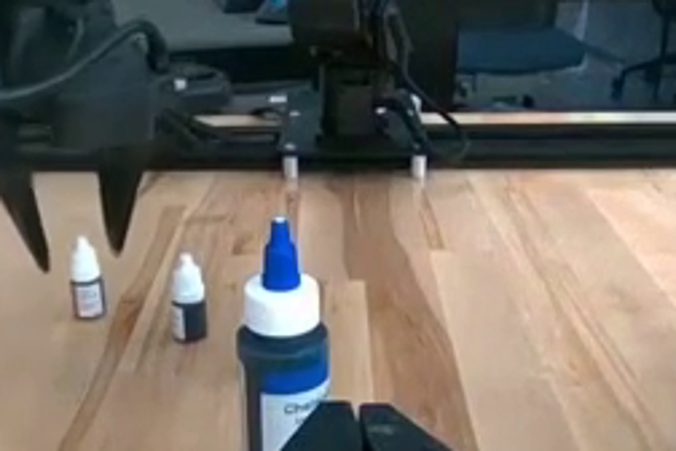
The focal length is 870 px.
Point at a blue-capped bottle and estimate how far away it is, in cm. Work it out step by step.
Position in the image: (280, 336)
Opposite edges: (240, 351), (328, 343)
Size in the image = sqrt((328 - 240)^2 + (351 - 343)^2) = 88 px
Actual size: about 3.2 cm
Distance from the camera = focal length * actual size / size in the image = 870 * 3.2 / 88 = 31.6 cm
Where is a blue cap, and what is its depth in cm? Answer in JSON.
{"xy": [280, 275], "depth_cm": 31.0}
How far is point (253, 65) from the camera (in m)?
1.007
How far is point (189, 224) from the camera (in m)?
0.642
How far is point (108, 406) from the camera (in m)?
0.423
